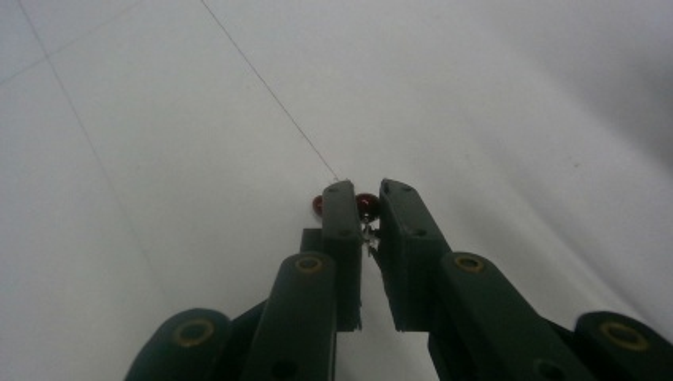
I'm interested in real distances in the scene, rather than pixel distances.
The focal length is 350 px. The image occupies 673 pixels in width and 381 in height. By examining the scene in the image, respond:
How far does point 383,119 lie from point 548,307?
105 mm

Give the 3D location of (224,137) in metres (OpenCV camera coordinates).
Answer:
(-0.055, -0.026, 0.171)

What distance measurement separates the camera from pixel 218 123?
17.4cm

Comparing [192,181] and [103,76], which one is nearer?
[192,181]

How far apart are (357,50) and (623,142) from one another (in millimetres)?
130

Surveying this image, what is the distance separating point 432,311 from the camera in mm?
75

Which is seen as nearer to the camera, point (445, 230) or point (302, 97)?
point (445, 230)

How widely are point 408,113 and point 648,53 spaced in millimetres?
117

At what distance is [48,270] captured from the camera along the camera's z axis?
0.159 meters

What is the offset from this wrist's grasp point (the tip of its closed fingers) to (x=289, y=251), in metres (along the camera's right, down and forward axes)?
(-0.029, 0.020, 0.039)

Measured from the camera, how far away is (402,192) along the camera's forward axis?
97 millimetres

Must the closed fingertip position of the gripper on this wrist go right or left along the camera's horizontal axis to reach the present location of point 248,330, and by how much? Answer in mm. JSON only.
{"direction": "left", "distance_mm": 24}

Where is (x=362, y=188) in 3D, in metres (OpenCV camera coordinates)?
(0.012, -0.001, 0.156)

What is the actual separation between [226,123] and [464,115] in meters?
0.116

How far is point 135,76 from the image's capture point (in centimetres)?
18.8

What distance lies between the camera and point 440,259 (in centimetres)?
7.4

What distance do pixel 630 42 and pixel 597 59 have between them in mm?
19

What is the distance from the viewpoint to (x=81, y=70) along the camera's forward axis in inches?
7.60

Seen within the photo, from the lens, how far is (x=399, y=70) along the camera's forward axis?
0.568ft

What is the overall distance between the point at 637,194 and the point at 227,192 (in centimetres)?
17.9

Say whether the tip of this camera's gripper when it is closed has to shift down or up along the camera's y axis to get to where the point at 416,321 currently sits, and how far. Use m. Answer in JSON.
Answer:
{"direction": "down", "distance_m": 0.023}

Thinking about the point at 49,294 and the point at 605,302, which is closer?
the point at 605,302

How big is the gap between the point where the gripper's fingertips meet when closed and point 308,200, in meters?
0.050

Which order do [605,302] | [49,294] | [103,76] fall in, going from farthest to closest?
[103,76] > [49,294] > [605,302]

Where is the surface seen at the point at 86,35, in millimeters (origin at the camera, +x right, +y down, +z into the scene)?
(-146, -90, 200)

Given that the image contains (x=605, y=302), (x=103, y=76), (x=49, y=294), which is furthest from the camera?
(x=103, y=76)

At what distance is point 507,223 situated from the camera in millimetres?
146
